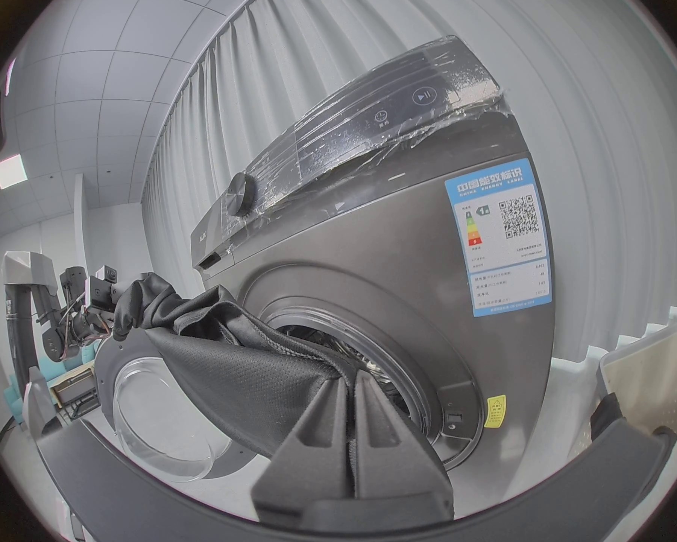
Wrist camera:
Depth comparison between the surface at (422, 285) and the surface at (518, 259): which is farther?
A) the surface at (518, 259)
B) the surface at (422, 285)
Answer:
B)
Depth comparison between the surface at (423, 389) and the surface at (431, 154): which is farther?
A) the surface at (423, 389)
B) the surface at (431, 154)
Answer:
A)
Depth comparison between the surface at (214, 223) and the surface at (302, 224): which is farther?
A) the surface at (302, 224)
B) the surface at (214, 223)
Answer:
B)
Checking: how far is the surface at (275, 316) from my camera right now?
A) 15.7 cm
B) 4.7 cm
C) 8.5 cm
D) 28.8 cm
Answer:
D)
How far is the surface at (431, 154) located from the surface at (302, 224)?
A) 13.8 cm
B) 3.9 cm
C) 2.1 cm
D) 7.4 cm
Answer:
A)
